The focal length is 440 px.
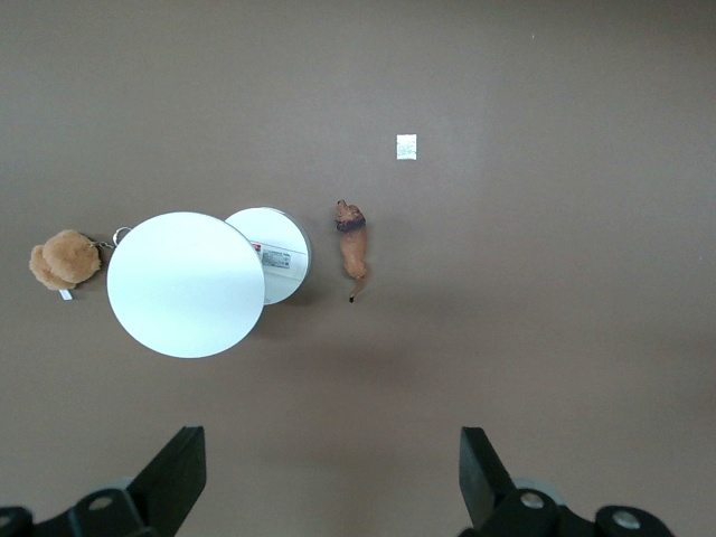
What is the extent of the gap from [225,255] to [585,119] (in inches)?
17.93

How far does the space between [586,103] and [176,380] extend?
2.077 feet

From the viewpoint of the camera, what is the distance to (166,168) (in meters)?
0.537

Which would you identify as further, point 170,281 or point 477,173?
point 477,173

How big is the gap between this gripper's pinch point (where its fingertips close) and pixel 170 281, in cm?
22.4

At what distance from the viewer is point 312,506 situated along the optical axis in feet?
2.013

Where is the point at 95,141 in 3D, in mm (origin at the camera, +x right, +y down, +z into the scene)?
(-329, -163, 533)

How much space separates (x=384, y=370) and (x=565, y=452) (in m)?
0.279

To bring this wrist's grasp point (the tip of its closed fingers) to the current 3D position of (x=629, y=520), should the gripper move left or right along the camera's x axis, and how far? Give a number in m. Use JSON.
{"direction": "right", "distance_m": 0.069}

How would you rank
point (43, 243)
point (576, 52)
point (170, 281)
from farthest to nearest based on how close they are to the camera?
point (43, 243)
point (576, 52)
point (170, 281)

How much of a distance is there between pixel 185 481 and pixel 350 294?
432mm

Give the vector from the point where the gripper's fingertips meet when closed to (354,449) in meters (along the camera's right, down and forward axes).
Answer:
(0.000, 0.181, 0.433)

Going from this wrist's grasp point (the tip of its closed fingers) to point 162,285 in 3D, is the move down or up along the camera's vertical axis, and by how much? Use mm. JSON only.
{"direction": "up", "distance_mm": 53}

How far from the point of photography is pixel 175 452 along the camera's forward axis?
129 millimetres

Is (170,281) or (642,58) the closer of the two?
(170,281)

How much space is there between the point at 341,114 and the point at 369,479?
1.605ft

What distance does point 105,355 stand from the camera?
1.902 ft

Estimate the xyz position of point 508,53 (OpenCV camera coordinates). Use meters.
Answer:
(0.174, -0.261, 0.510)

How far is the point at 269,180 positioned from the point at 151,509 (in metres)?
0.465

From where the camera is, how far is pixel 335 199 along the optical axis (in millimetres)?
542

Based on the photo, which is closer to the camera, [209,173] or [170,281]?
[170,281]

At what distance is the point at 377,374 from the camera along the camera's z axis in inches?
22.80

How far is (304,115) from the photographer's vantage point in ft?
1.722

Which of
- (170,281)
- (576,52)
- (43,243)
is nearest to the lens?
(170,281)

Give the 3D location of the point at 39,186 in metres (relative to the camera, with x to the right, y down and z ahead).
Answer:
(-0.407, -0.110, 0.543)

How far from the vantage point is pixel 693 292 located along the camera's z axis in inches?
21.90

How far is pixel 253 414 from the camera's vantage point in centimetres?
59.1
